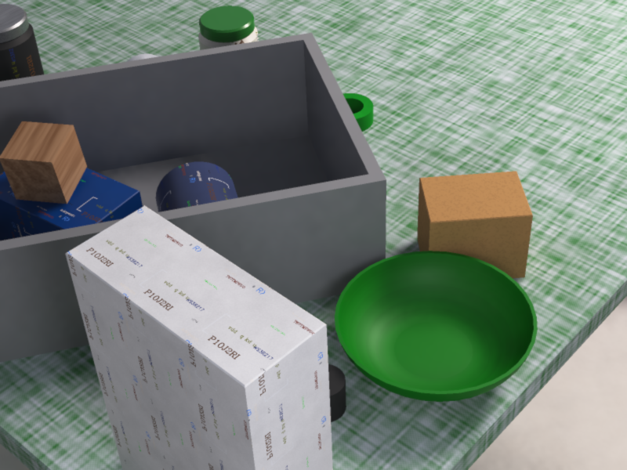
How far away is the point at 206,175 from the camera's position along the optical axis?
36.22 inches

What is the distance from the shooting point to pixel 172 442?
2.135 ft

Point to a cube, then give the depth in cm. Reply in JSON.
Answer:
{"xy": [43, 162], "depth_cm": 87.5}

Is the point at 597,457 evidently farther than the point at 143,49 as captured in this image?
Yes

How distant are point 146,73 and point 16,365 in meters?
0.32

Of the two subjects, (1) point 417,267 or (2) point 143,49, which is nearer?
(1) point 417,267

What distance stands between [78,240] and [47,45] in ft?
1.82

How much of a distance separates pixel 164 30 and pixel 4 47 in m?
0.28

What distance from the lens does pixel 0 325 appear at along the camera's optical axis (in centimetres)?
83.1

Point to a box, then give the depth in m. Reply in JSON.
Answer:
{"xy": [476, 218], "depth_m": 0.863}

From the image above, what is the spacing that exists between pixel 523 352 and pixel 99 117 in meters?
0.49

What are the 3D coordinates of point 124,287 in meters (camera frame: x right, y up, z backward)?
(-0.111, -0.031, -0.590)

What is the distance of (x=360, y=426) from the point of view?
789 millimetres

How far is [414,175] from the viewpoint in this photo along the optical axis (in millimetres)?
1035

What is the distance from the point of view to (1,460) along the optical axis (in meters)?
1.65

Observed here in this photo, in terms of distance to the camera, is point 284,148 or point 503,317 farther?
point 284,148

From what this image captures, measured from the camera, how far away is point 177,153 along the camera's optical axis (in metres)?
1.07

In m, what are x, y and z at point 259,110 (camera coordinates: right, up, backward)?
(-0.057, 0.131, -1.058)

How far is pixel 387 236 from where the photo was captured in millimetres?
963
